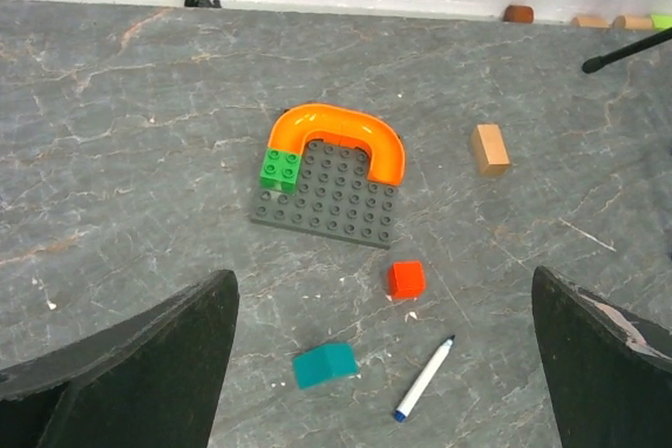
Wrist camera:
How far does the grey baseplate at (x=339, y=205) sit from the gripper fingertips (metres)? About 0.324 metres
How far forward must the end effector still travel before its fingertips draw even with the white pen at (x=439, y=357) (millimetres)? About 101 millimetres
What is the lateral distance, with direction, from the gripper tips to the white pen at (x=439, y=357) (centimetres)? 4.4 centimetres right
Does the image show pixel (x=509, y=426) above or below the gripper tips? Below
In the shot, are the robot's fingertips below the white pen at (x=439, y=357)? No
